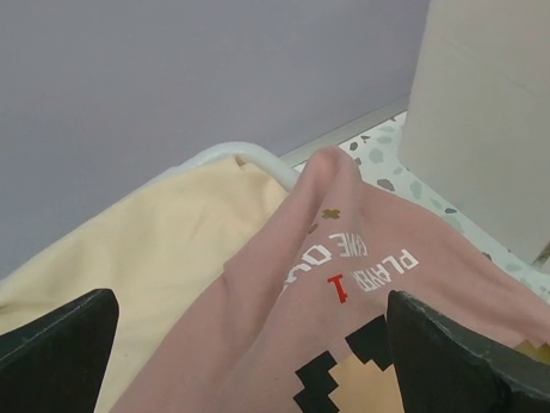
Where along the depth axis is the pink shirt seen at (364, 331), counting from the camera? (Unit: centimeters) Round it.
21
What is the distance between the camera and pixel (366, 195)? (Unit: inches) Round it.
12
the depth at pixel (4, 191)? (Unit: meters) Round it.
0.37
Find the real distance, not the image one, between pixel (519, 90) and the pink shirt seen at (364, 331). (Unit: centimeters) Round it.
23
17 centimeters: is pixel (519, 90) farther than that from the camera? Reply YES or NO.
YES
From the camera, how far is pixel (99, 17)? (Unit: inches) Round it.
13
